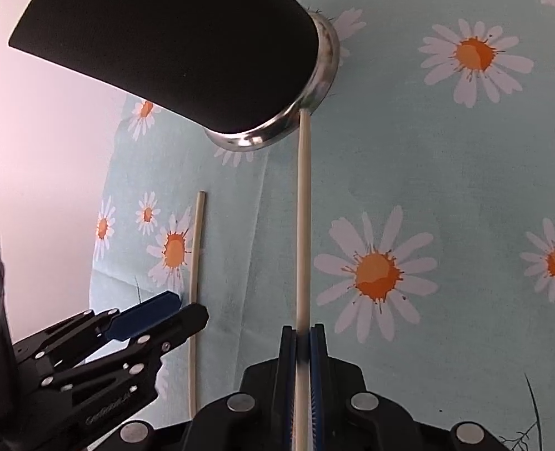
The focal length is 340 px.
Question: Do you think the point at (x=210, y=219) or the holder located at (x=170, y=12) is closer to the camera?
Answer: holder located at (x=170, y=12)

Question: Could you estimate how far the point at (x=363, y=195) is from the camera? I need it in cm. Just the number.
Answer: 17.5

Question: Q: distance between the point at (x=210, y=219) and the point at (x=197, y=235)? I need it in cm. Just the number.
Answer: 1.5

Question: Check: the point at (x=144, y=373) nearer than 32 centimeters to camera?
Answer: yes

